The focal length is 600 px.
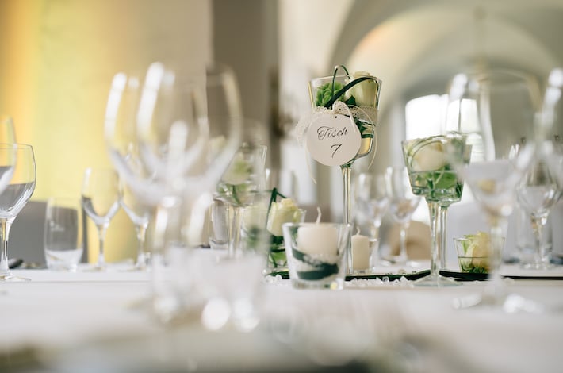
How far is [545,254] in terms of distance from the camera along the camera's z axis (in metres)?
1.41

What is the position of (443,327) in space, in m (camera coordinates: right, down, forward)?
(0.12, 0.11, 0.46)

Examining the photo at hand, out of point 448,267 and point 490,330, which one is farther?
point 448,267

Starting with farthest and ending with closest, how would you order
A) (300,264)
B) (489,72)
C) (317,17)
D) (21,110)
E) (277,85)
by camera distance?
(317,17)
(277,85)
(21,110)
(300,264)
(489,72)

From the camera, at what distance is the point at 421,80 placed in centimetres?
1098

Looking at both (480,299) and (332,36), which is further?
(332,36)

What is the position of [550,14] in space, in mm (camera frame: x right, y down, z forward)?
(3688, -2352, 8211)

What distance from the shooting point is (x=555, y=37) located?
8.75 metres

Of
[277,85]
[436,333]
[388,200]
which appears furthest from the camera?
[277,85]

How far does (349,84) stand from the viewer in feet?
2.76

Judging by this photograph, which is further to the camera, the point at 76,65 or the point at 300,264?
the point at 76,65

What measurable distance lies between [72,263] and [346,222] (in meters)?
0.67

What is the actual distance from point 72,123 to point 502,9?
6.79 meters

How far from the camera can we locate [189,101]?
48 centimetres

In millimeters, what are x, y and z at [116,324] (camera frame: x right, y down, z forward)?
(-129, 108, 469)

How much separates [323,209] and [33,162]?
1639mm

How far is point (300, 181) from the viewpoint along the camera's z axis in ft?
19.0

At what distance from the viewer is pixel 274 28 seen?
4.65 meters

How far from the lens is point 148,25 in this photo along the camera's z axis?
3.34m

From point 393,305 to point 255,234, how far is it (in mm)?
152

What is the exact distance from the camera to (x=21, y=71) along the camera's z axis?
3.02 meters

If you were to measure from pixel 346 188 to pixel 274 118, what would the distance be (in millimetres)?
3973

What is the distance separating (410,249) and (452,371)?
2642 millimetres
